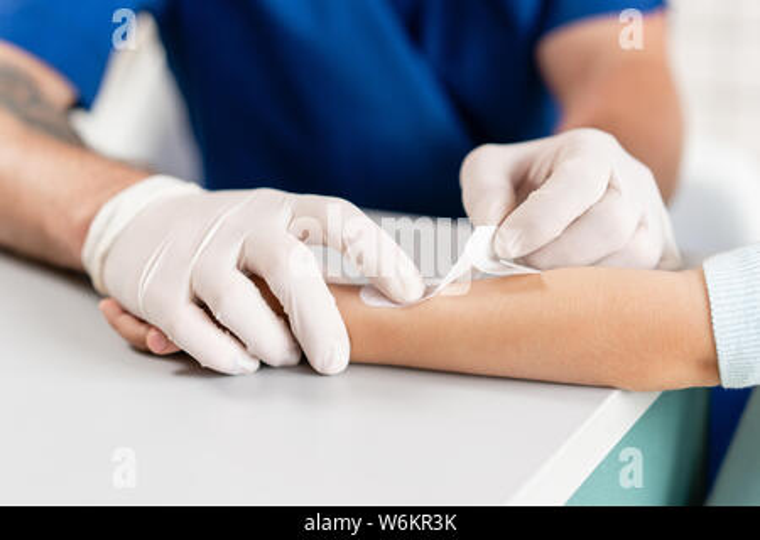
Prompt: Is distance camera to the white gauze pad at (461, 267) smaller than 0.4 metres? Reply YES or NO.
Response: NO

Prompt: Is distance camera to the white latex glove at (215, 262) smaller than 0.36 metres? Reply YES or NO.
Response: NO

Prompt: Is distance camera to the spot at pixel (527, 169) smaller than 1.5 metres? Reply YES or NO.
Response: YES

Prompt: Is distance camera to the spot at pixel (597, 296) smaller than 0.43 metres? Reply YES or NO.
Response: NO

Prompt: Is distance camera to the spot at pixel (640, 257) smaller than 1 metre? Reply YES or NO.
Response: YES

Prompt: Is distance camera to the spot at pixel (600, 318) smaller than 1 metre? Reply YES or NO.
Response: YES

